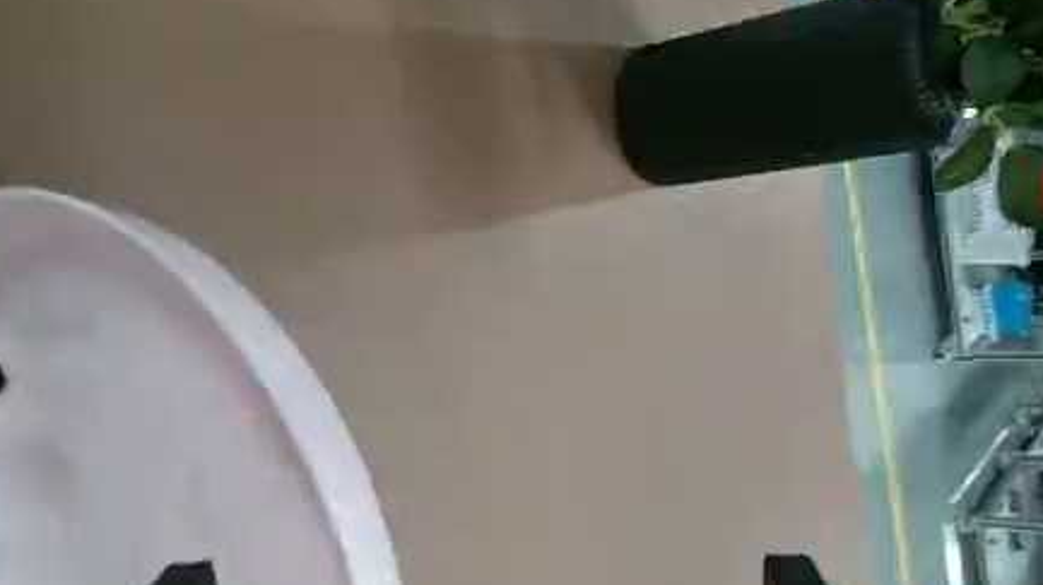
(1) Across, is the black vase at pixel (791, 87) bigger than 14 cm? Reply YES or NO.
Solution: NO
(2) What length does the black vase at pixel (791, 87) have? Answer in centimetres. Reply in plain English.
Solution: About 20.1 cm.
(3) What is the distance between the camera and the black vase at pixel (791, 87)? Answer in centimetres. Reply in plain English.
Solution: About 52.1 cm.
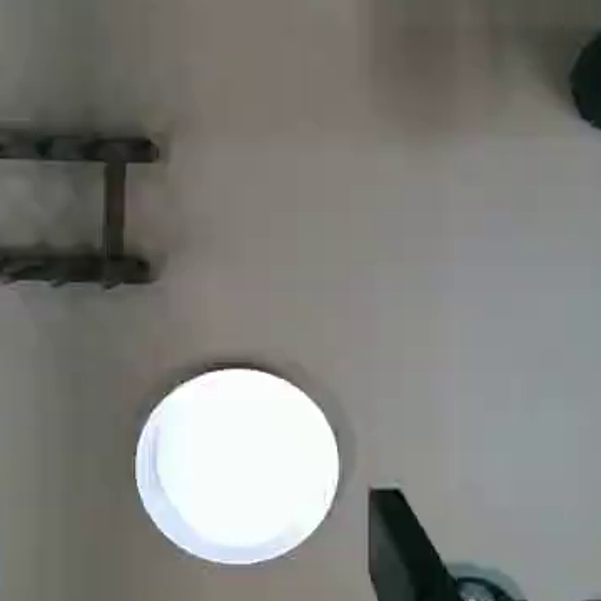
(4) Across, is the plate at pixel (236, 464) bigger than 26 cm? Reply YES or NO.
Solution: NO
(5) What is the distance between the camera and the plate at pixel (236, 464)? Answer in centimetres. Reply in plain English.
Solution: About 60.4 cm.
